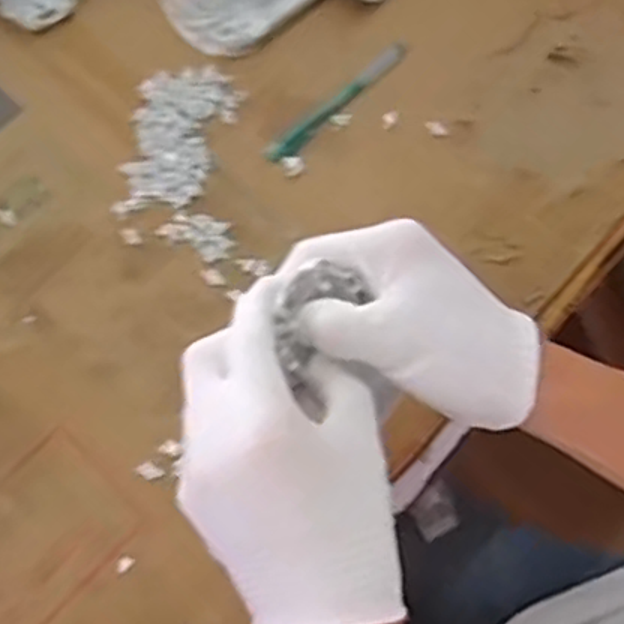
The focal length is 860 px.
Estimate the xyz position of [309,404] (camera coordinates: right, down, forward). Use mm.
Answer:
(-2, 39, 389)

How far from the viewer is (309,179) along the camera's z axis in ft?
1.81

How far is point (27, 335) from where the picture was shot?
0.52 m

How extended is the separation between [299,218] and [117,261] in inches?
4.61

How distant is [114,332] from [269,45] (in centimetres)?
22.7

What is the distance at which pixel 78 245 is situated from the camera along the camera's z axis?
0.54 metres

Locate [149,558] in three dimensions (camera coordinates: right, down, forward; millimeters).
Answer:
(-89, 131, 480)

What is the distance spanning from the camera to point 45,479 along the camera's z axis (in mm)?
493

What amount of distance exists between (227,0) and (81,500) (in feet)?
1.15

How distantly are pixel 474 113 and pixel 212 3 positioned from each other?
0.661 ft

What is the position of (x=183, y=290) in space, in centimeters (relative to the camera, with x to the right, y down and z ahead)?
(-8.0, -1.5, 52.9)

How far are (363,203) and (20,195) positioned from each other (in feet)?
0.73

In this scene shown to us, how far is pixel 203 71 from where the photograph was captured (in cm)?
58.4

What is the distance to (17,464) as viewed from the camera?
494 millimetres

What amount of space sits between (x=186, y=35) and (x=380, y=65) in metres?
0.14

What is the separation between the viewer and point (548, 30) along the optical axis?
59.9cm

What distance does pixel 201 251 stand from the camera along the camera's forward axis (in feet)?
1.75

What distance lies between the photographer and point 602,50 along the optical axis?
1.946 ft
